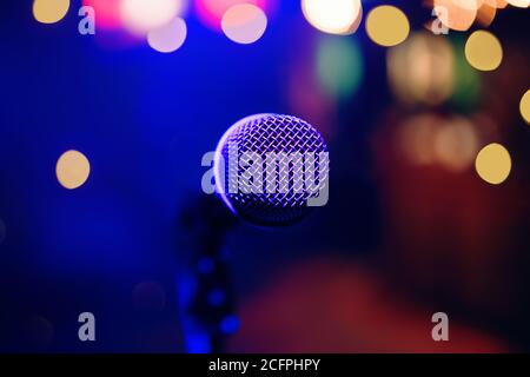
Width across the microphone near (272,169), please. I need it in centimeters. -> 5.1 centimeters
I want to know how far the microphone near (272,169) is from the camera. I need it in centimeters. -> 37.8 centimeters
